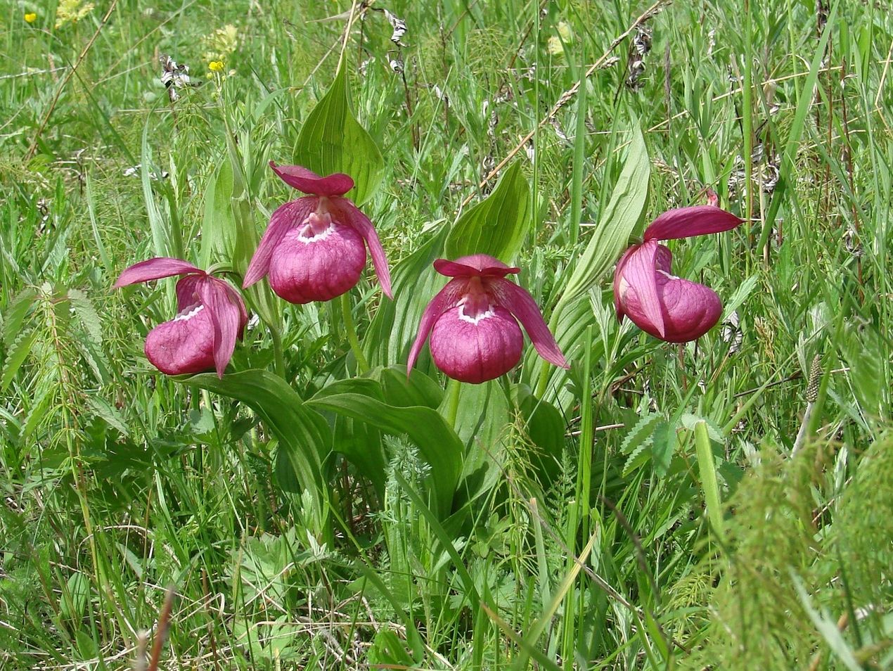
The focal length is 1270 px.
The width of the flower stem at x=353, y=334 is 0.2 inches.
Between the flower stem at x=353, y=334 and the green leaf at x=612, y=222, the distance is 6.6 inches.
